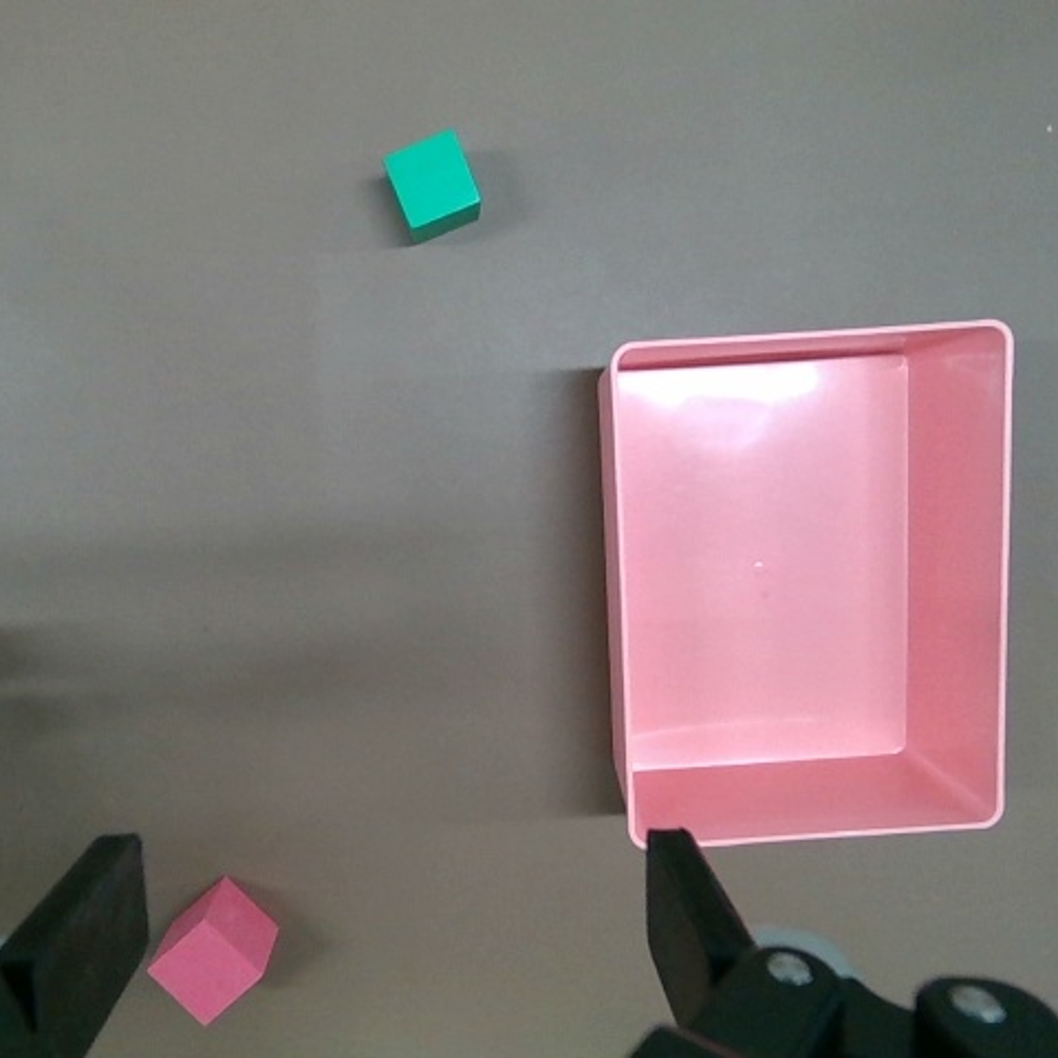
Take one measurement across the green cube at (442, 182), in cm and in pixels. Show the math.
Physical span ≈ 5.2 cm
Edges: (394, 202), (470, 171)
Span in the image = √((470 - 394)² + (202 - 171)²) = 82 px
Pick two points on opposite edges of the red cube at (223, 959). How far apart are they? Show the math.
Physical span ≈ 7.3 cm
Edges: (179, 915), (249, 985)
Span in the image = √((249 - 179)² + (985 - 915)²) = 99 px
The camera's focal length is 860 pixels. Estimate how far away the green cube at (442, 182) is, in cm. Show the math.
Depth = focal length × physical span / span in the image = 860 × 5.2 / 82 = 54.5 cm
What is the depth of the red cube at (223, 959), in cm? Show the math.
Depth = focal length × physical span / span in the image = 860 × 7.3 / 99 = 63.4 cm
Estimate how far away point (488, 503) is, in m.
0.619
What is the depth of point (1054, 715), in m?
0.637
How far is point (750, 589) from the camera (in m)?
0.623
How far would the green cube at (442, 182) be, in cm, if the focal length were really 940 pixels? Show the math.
Depth = focal length × physical span / span in the image = 940 × 5.2 / 82 = 59.6 cm
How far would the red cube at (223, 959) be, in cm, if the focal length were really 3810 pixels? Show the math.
Depth = focal length × physical span / span in the image = 3810 × 7.3 / 99 = 280.9 cm
